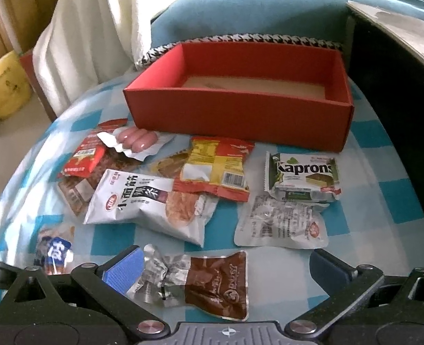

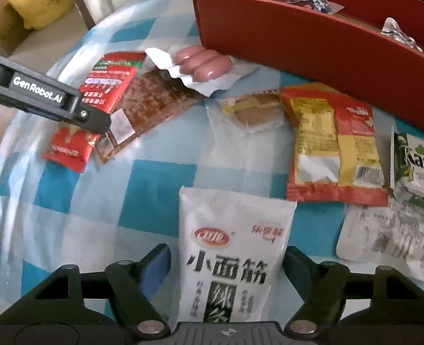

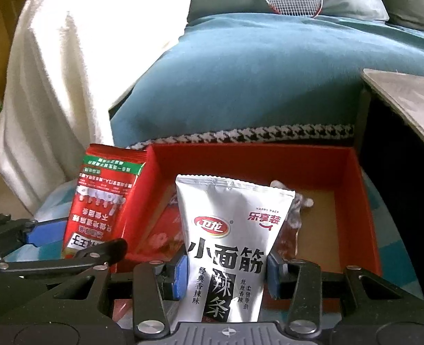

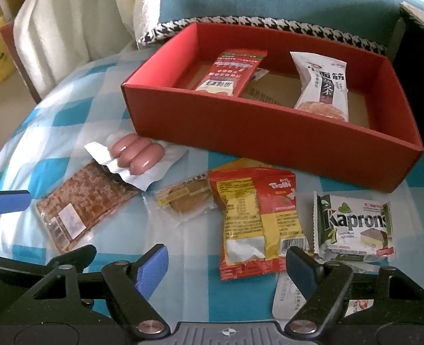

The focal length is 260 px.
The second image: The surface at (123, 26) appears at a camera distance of 315 mm.
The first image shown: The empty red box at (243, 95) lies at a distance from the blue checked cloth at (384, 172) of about 200 mm.
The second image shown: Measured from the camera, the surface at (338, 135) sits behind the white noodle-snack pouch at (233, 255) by 40 mm.
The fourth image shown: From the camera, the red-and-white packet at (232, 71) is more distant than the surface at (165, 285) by 99 mm.
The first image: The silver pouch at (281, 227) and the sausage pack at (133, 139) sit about 231 mm from each other.
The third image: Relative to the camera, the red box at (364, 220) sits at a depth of 217 mm.
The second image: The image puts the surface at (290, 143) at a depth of 191 mm.
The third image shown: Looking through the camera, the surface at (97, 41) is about 295 mm away.
